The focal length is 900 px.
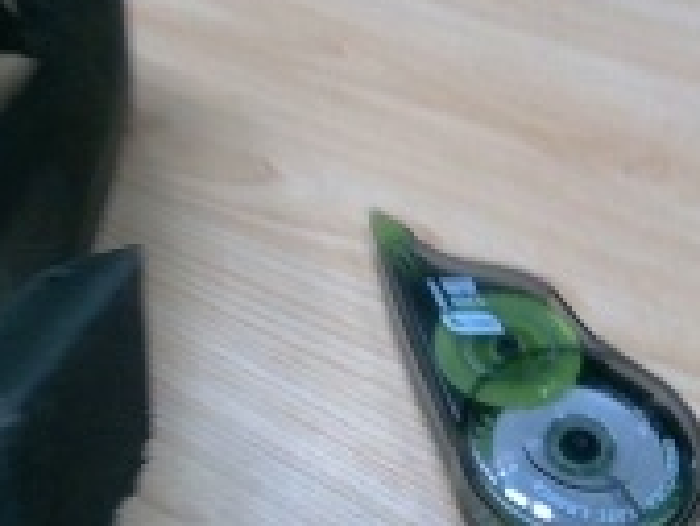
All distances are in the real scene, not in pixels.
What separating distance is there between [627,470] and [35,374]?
0.409ft

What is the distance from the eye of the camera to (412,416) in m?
0.193

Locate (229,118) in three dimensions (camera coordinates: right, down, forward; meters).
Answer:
(-0.036, -0.043, 0.268)

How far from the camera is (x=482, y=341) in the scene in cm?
18.9

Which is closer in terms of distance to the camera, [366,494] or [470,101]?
[366,494]

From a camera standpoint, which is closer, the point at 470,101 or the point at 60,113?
the point at 60,113

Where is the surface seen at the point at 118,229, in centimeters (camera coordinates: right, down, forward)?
(-6.0, -0.9, 23.4)

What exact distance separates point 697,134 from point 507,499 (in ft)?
0.481

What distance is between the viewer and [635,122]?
10.54 inches

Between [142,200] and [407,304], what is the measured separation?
8.4 cm

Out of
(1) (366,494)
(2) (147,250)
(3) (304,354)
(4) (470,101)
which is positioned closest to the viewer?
(1) (366,494)

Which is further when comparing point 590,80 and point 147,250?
point 590,80

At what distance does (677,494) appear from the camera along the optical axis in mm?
162

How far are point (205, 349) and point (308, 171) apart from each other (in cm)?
6.7

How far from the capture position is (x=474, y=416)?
0.178m

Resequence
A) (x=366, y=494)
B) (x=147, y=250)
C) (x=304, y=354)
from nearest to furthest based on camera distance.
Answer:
(x=366, y=494), (x=304, y=354), (x=147, y=250)

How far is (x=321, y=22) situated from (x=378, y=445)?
0.170m

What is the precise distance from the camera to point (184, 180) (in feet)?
0.813

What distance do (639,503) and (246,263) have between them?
110 millimetres

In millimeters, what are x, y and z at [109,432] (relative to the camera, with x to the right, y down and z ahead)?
(-23, 16, 85)

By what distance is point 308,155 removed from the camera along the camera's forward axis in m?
0.256

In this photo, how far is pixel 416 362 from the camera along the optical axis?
195 millimetres

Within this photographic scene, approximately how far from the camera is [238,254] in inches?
8.97
